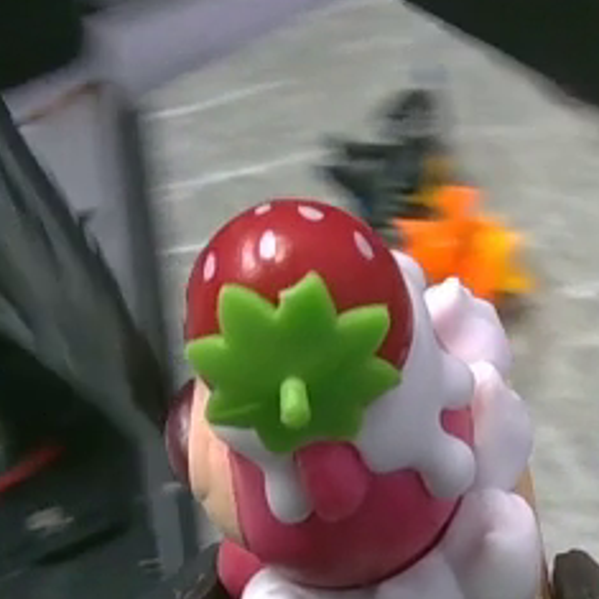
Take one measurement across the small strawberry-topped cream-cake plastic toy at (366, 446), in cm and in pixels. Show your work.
Real span ≈ 4.1 cm
Edge pixels: (185, 476), (529, 420)
Span in the image = √((529 − 185)² + (476 − 420)²) = 349 px
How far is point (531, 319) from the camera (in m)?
0.467
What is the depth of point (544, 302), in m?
0.471
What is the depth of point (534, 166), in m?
0.523
